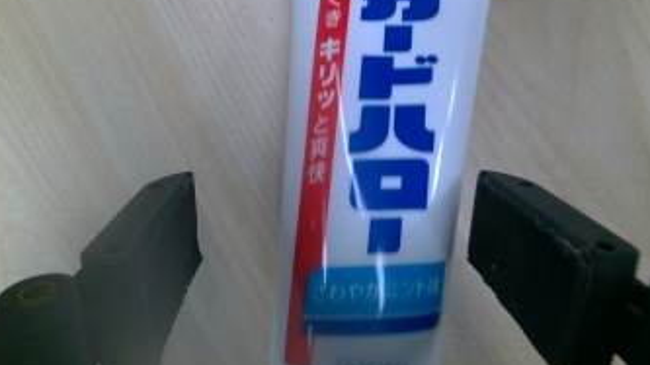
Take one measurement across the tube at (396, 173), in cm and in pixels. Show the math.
Physical size: about 4.1 cm
Edge pixels: (284, 168), (461, 177)
Size in pixels = sqrt((461 - 284)^2 + (177 - 168)^2) = 177 px
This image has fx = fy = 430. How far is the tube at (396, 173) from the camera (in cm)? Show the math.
Depth = focal length * physical size / size in pixels = 430 * 4.1 / 177 = 10.0 cm
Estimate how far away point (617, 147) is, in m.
0.128
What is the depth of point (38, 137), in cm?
12.8
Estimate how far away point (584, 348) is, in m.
0.068
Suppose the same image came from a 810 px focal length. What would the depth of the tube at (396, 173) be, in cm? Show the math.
Depth = focal length * physical size / size in pixels = 810 * 4.1 / 177 = 18.8 cm
